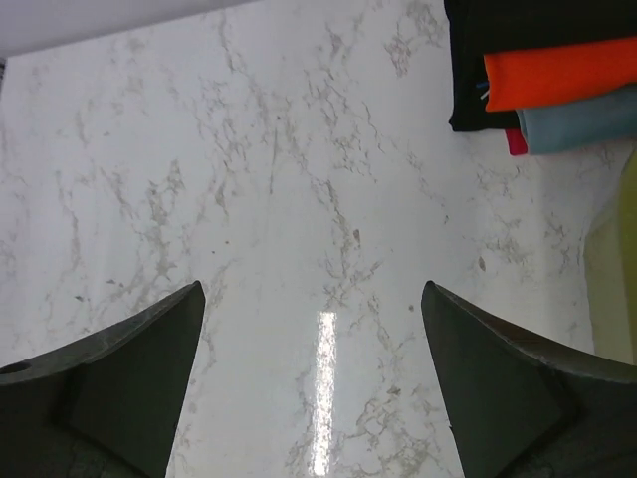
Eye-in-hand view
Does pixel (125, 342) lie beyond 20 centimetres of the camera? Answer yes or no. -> No
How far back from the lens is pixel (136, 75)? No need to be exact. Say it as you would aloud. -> Fifty-nine centimetres
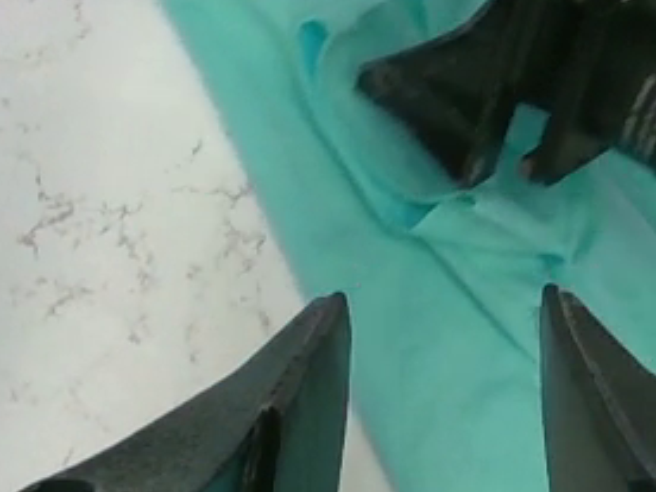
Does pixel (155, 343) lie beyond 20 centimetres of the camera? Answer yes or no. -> Yes
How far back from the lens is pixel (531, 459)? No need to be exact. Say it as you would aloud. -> Forty centimetres
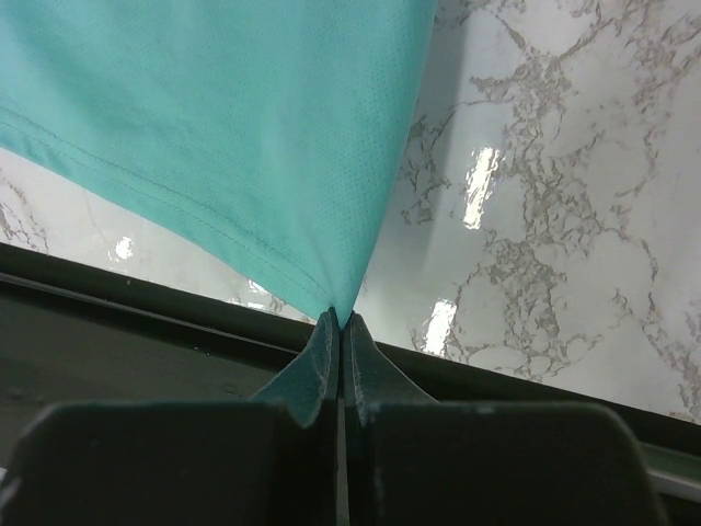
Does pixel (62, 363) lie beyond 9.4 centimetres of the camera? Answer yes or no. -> Yes
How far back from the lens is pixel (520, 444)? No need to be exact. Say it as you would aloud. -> Three centimetres
